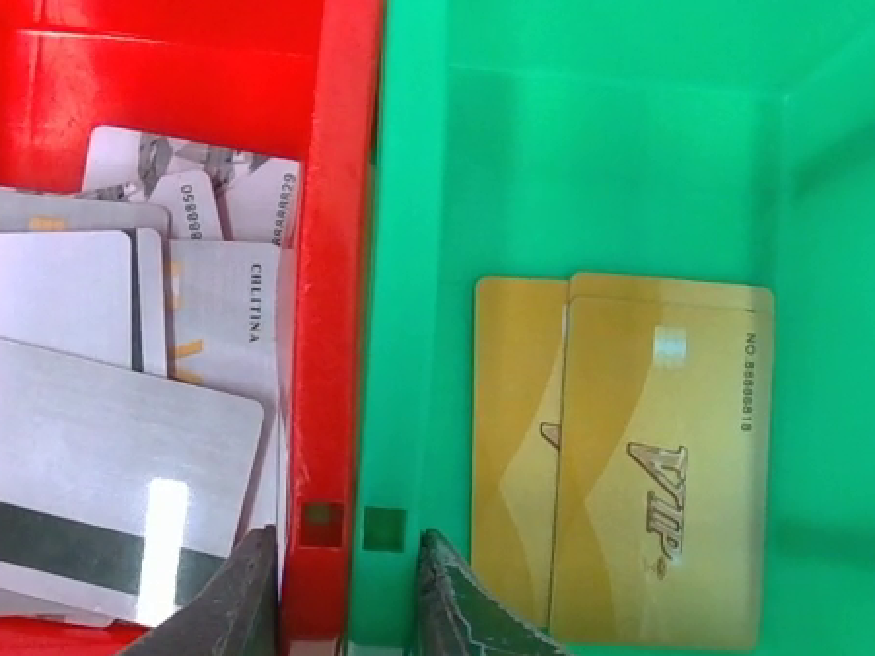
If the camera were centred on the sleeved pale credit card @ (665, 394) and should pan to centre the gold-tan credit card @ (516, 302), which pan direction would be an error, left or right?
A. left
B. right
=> B
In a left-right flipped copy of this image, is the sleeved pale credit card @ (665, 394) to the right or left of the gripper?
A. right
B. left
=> B
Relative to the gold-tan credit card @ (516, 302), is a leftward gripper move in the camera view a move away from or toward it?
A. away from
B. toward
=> A
